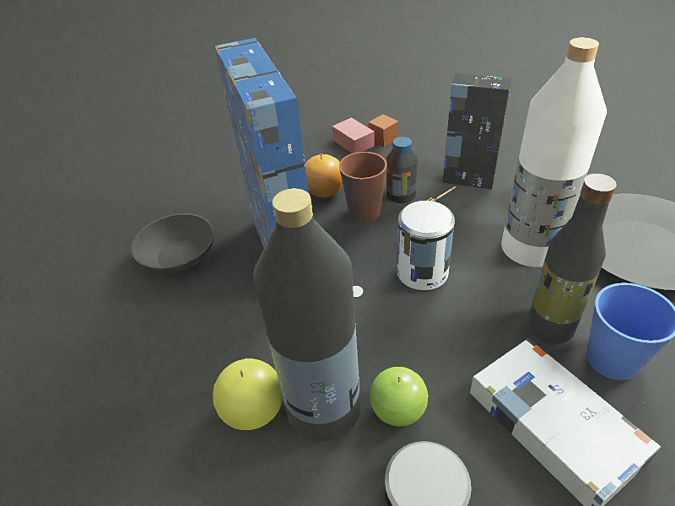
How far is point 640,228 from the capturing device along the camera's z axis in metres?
0.811

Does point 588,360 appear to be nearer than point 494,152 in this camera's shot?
Yes

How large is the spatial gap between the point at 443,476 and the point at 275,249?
11.43 inches

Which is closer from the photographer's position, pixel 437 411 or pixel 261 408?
pixel 261 408

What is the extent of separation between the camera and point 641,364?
1.965 ft

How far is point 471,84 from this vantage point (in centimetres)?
80.1

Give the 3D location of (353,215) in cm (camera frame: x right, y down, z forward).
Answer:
(2.7, -6.2, 86.4)

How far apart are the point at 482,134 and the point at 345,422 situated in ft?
1.674

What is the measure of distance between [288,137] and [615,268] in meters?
0.496

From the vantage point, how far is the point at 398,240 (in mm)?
723

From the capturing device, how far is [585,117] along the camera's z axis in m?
0.608

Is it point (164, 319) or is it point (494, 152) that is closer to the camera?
point (164, 319)

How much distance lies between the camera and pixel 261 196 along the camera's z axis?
0.648 m

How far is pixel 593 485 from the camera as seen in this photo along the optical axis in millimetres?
508

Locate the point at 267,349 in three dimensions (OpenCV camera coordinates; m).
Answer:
(-0.093, 0.127, 0.694)

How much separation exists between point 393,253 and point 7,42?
4.755ft

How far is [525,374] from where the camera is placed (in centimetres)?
60.1

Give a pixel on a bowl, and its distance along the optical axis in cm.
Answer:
(173, 243), 85.4 cm

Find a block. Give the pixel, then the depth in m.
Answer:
(353, 136), 1.001 m

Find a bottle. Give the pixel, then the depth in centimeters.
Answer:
(402, 171), 85.3 centimeters
